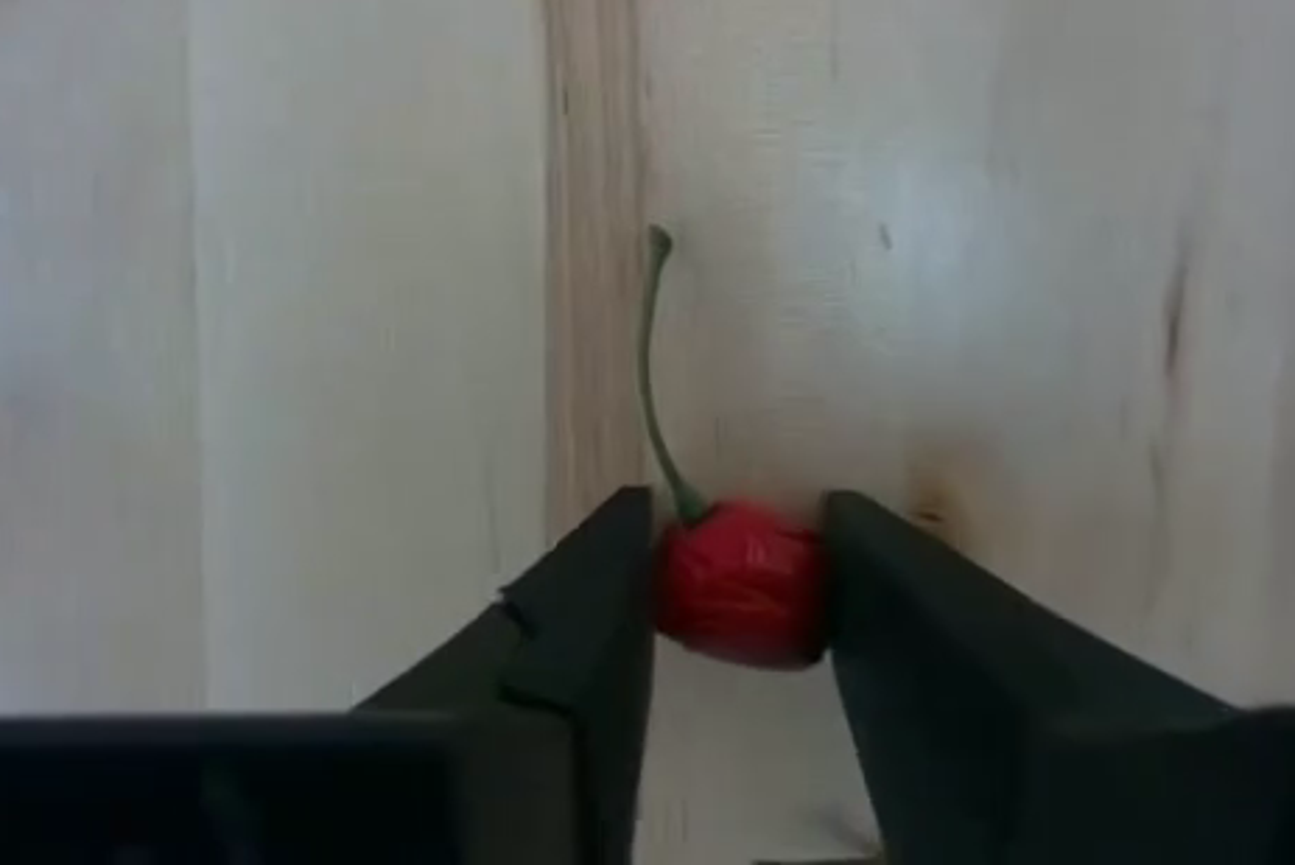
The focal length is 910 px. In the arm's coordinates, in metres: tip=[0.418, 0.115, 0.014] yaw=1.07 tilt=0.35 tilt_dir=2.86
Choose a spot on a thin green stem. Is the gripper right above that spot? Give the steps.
Thin green stem: pixel (655, 407)
Where the gripper would land: (736, 532)
Offset right in the image ≈ -0.010 m
Offset up in the image ≈ 0.015 m
Image right, in the arm's axes = (cos(yaw), sin(yaw)) = (cos(1.07), sin(1.07)) = (0.480, 0.877)
Image up, in the arm's axes = (-sin(yaw), cos(yaw)) = (-0.877, 0.480)
Move = offset right * image right + offset up * image up = -0.010 * (0.480, 0.877) + 0.015 * (-0.877, 0.480) = (-0.018, -0.002) m
New position = tip + move = (0.418, 0.115) + (-0.018, -0.002) = (0.400, 0.113) m
Distance to move = sqrt((-0.018)^2 + (-0.002)^2) = 0.018 m
Lined up (within 0.02 m)? 0.018 < 0.02, so yes
